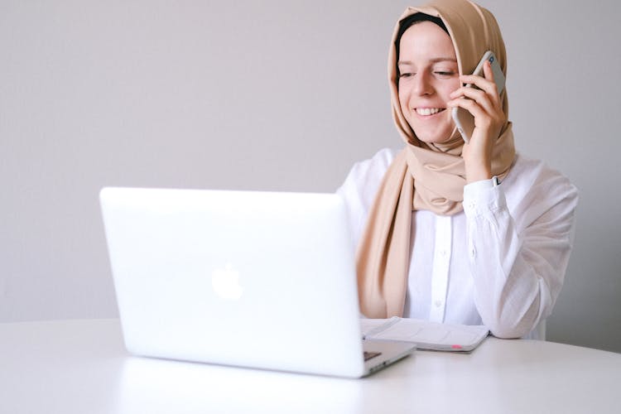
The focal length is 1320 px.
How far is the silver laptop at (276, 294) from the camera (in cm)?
134.8
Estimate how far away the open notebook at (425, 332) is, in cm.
155.9
